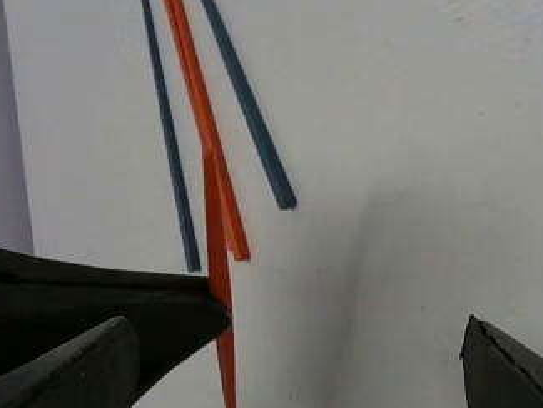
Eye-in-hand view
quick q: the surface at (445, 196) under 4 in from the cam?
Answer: no
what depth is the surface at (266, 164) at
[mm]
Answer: 307
